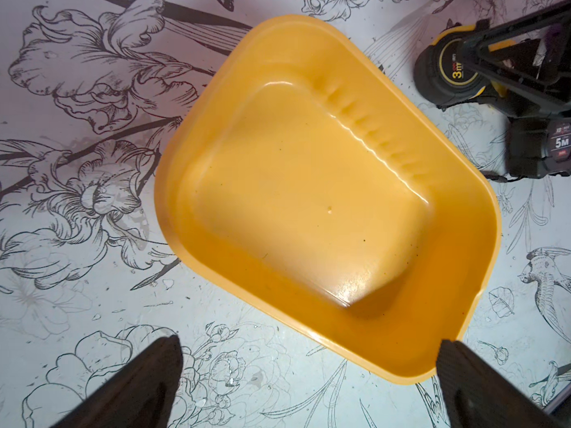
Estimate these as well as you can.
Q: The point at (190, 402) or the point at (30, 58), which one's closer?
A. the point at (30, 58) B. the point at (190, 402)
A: A.
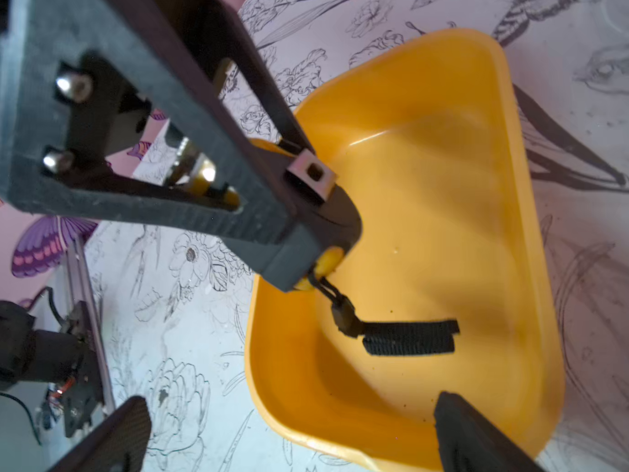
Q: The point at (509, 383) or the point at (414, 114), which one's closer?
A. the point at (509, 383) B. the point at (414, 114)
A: A.
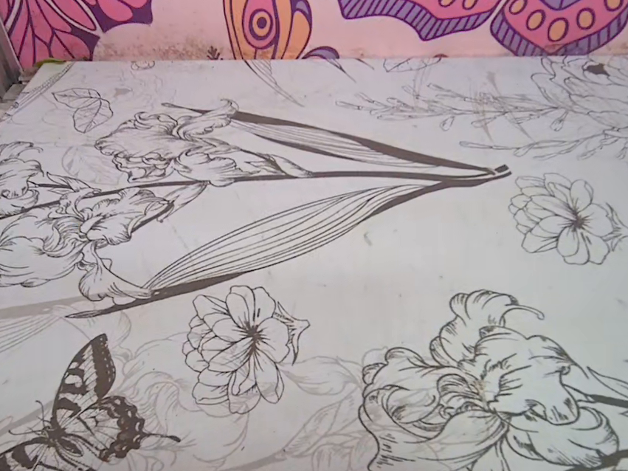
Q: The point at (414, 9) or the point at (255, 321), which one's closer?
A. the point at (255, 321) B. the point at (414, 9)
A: A.
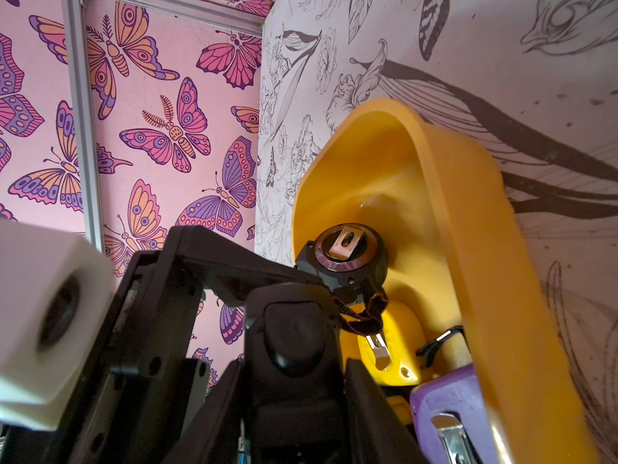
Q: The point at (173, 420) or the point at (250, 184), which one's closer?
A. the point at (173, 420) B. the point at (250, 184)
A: A.
